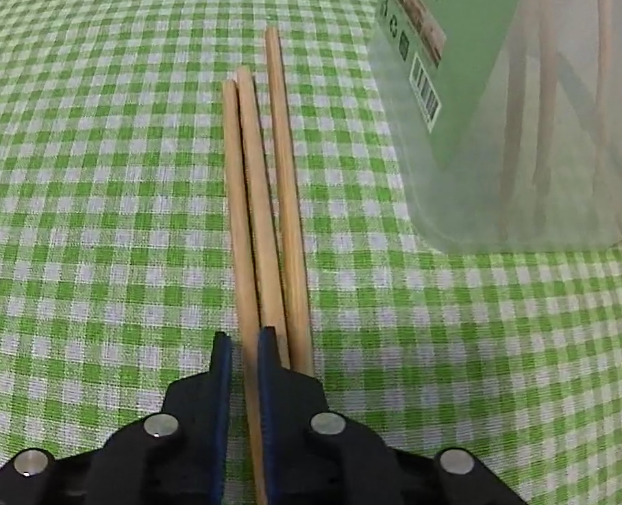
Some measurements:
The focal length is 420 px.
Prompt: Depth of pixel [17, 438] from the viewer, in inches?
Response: It's roughly 4.2 in from the lens.

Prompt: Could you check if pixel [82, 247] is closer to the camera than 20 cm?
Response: yes

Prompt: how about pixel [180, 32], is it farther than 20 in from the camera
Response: no

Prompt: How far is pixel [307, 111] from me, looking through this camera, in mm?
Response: Close to 185 mm.

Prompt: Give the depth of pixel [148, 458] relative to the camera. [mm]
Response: Depth: 64 mm.

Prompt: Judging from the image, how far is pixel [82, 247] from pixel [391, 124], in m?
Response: Approximately 0.141 m.

